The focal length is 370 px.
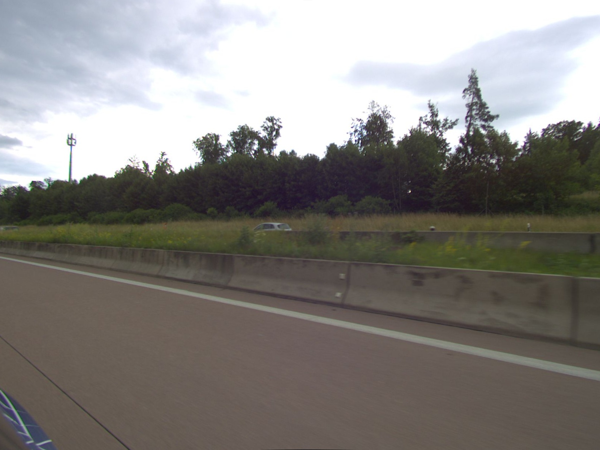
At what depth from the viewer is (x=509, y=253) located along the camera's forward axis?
6688 mm

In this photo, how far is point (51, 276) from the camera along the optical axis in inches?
487

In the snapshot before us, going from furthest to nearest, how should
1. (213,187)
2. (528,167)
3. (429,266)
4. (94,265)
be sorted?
(213,187) → (528,167) → (94,265) → (429,266)

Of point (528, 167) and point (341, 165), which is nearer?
point (528, 167)

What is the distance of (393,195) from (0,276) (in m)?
41.5

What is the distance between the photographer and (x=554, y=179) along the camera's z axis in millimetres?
36475

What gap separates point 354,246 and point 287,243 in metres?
2.43

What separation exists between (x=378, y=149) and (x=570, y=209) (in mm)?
24334

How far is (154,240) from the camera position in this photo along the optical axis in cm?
1381

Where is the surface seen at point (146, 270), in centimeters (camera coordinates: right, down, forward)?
(-488, 140, 1208)

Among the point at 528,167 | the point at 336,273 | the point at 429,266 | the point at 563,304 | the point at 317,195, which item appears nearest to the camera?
the point at 563,304

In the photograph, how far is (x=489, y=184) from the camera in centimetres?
3862

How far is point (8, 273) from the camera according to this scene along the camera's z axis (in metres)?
13.7

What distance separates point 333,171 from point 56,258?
118 ft

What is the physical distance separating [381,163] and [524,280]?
1802 inches

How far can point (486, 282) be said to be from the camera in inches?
210

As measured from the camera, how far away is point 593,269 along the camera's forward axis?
5503 mm

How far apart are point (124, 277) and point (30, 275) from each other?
367cm

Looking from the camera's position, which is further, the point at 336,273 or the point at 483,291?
the point at 336,273

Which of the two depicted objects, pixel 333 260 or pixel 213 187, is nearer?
pixel 333 260

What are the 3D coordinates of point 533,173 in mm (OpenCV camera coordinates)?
(23032, -4890, 36243)

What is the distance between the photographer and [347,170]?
1932 inches

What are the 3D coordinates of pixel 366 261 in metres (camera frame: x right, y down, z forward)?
(1.25, 0.67, 6.96)
